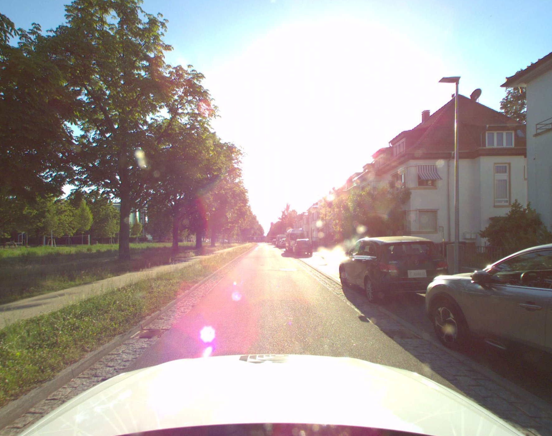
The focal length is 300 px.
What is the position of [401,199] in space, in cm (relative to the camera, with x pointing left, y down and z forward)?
(-895, -121, 2247)

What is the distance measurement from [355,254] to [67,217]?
1995 inches

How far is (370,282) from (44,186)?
11037 mm

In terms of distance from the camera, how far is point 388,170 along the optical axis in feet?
82.5

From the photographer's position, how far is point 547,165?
408 inches

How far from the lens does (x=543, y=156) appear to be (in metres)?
10.5

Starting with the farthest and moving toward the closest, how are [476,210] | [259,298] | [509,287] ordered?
[476,210], [259,298], [509,287]

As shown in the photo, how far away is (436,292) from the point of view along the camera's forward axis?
466 cm

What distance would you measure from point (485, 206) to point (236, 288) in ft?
63.6

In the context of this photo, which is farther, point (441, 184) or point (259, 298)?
point (441, 184)

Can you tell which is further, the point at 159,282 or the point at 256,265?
the point at 256,265

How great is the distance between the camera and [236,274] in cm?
1321

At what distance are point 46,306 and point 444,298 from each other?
24.3 feet

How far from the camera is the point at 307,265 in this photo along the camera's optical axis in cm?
1808

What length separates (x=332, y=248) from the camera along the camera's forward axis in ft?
110

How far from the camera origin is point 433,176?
70.2 feet

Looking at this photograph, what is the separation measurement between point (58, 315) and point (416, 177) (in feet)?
71.6

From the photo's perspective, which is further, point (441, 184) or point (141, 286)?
point (441, 184)

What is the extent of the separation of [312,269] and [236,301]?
9.16 meters

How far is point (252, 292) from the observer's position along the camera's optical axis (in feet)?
28.0

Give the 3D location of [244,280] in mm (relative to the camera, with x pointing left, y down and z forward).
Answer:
(1202, 2325, 11073)

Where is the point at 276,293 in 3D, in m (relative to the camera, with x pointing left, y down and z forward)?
(0.02, 2.10, 8.40)

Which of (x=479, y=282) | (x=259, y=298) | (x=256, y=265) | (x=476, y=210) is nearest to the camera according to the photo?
(x=479, y=282)
